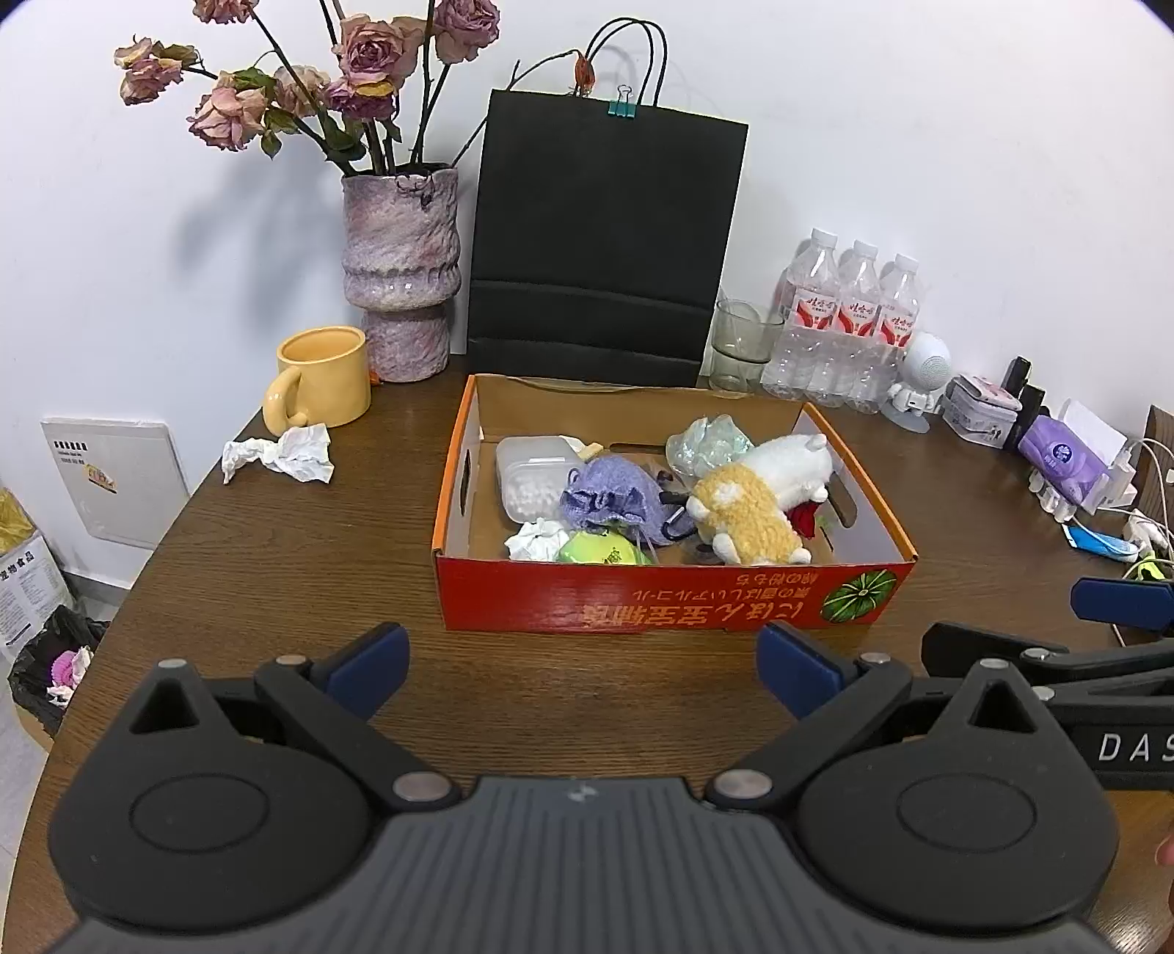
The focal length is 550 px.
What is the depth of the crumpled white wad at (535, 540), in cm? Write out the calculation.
Actual size ≈ 4.0 cm
Opposite edges: (508, 539), (567, 542)
Size in the image = √((567 - 508)² + (542 - 539)²) = 59 px
Depth = focal length · actual size / size in the image = 550 · 4.0 / 59 = 37.3 cm
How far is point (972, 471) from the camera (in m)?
0.607
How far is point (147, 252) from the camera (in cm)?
56.0
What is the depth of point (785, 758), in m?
0.064
